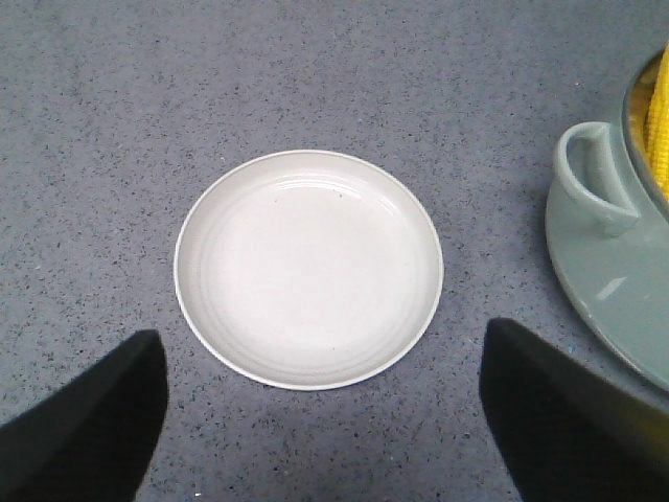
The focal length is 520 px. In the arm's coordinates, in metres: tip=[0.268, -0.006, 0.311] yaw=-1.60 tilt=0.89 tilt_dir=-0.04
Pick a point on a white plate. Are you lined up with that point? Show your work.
White plate: pixel (309, 266)
Going straight down, the gripper lands at: (307, 464)
Error right in the image ≈ 0.000 m
Error up in the image ≈ 0.137 m
Image right, in the arm's axes = (cos(yaw), sin(yaw)) = (cos(-1.60), sin(-1.60)) = (-0.029, -1.000)
Image up, in the arm's axes = (-sin(yaw), cos(yaw)) = (1.000, -0.029)
Move = error right · image right + error up · image up = 0.000 · (-0.029, -1.000) + 0.137 · (1.000, -0.029) = (0.137, -0.004) m
Target = tip + move = (0.268, -0.006) + (0.137, -0.004) = (0.405, -0.010) m
Distance to move = √(0.137² + (-0.004)²) = 0.137 m
Lined up (within 0.02 m)? 0.137 ≥ 0.02, so no
